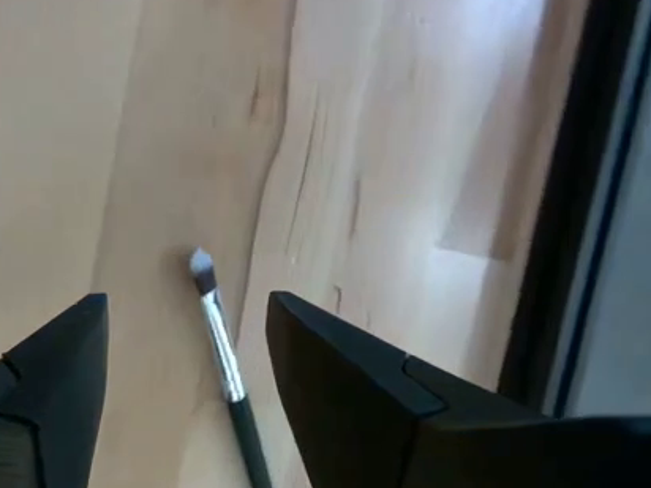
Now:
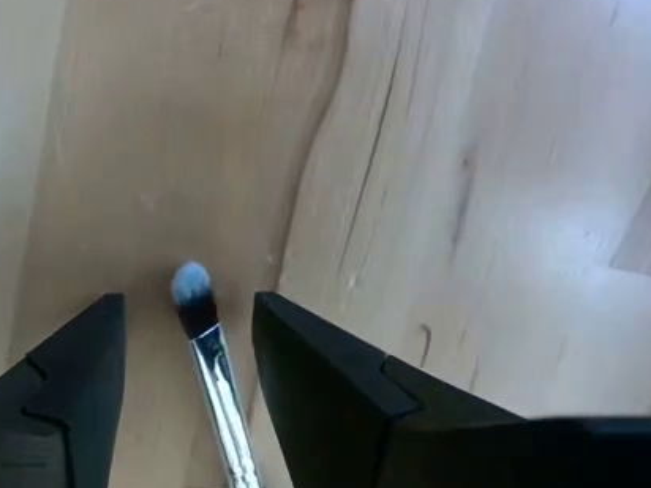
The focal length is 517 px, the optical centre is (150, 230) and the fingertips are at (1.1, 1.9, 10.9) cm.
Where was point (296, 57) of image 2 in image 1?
[256, 126]
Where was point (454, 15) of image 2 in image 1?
[344, 99]
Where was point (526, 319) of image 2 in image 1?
[396, 282]
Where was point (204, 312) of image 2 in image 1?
[209, 278]
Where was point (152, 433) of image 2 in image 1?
[177, 362]
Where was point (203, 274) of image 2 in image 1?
[208, 257]
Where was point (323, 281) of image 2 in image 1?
[276, 259]
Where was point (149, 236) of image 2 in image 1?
[172, 229]
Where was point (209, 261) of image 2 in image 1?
[209, 246]
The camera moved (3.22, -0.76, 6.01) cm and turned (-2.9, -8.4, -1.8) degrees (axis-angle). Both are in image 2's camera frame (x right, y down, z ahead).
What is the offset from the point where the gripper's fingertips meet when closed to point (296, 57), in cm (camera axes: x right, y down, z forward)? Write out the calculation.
In image 1: (256, 126)
Lens distortion: small
Without the rotation = (256, 126) rotated by (2.9, 8.4, 1.8) degrees = (344, 98)
Parallax in x = 344 - 296 = 48 px
Pixels from centre = 344 - 150 = 194 px
Depth = (focal length * move right - pixels from centre * move ahead) / parallax = (517 * 3.22 - 194 * 6.01) / 48 = (1664.74 - 1165.94) / 48 = 498.8 / 48 = 10.4 cm
Right of the camera = (x - centre x) * depth / focal length = (296 - 150) * 10.4 / 517 = 2.9 cm
Down from the camera = (y - centre y) * depth / focal length = (57 - 230) * 10.4 / 517 = -3.5 cm
Offset = (right, down, depth) - fingertips = (2.9, -3.5, 10.4) - (1.1, 1.9, 10.9) = (1.8, -5.4, -0.5) cm
Between the fingers? no
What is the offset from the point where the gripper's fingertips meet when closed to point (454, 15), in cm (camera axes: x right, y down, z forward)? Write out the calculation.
In image 1: (344, 99)
Lens distortion: small
Without the rotation = (344, 99) rotated by (2.9, 8.4, 1.8) degrees = (445, 68)
Parallax in y = 68 - 15 = 53 px
Pixels from centre = 68 - 230 = -162 px
Depth = (focal length * move down - pixels from centre * move ahead) / parallax = (517 * (-0.76) - (-162) * 6.01) / 53 = (-392.92 - (-973.62)) / 53 = 580.7 / 53 = 11.0 cm
Right of the camera ≈ 6.6 cm
Down from the camera ≈ -4.7 cm
Offset = (right, down, depth) - fingertips = (6.6, -4.7, 11.0) - (1.1, 1.9, 10.9) = (5.5, -6.6, 0.1) cm
Between the fingers? no
